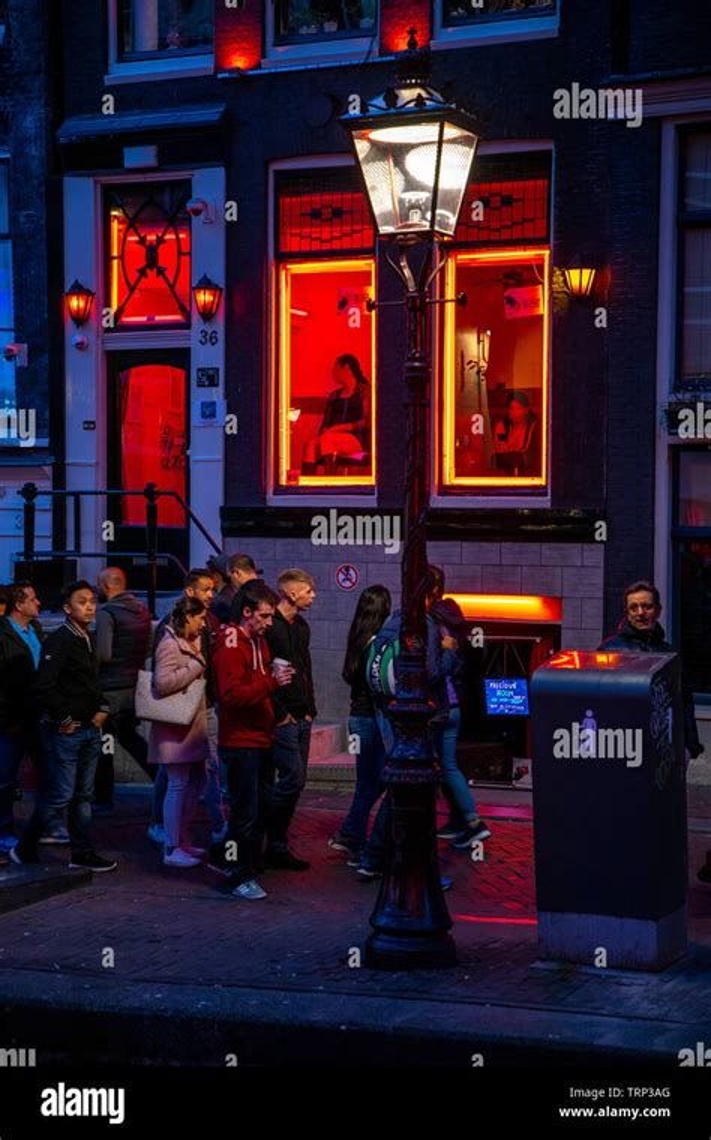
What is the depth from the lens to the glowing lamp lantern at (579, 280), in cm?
1542.2
